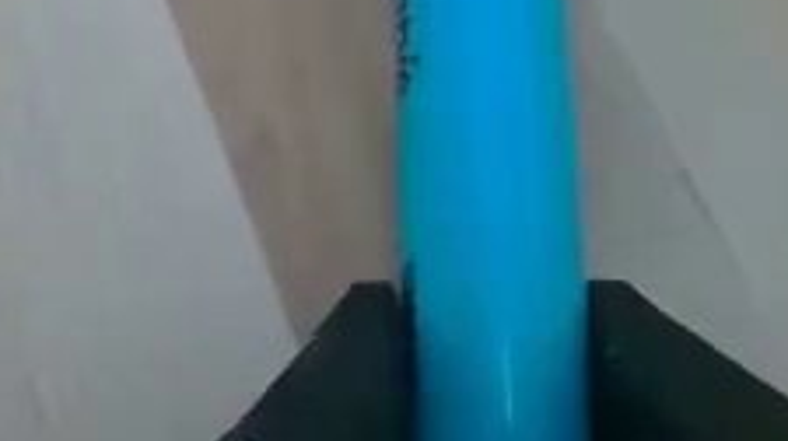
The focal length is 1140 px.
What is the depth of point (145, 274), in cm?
10.8
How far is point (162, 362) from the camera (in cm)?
10.5
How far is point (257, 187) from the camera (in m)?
0.110
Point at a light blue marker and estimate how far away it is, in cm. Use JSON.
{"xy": [492, 162], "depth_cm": 9.6}
